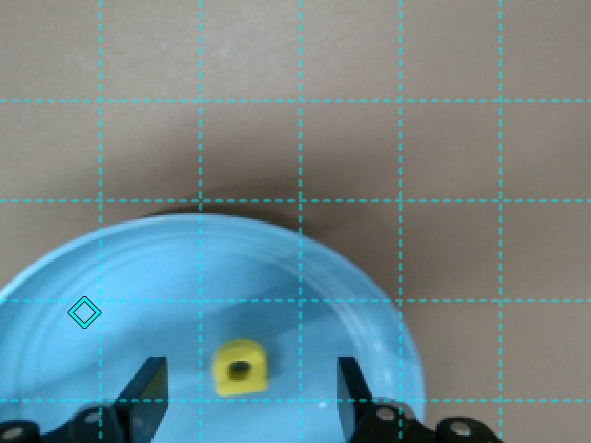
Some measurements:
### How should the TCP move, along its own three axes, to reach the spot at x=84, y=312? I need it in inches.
Left by 2.9 inches; up by 1.0 inches; forward by 0.1 inches.

